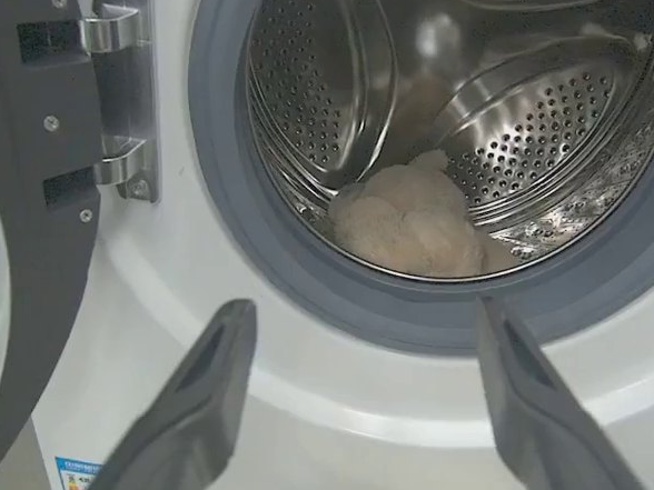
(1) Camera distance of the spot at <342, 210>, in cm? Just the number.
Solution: 58.2
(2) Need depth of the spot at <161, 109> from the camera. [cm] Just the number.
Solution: 34.6
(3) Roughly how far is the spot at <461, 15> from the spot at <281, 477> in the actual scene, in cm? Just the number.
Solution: 53.4
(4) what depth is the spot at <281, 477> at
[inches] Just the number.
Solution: 18.3
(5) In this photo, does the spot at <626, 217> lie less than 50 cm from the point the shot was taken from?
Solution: Yes
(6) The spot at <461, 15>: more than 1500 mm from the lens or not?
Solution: No
